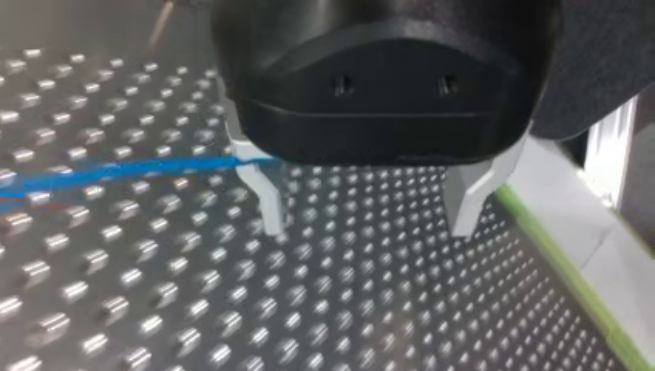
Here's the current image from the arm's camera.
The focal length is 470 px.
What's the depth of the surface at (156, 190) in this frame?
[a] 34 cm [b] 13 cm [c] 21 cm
c
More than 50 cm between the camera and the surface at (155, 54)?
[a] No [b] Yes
a
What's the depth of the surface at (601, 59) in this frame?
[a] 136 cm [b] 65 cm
b
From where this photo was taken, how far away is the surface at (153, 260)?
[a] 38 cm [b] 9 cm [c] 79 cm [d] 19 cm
d
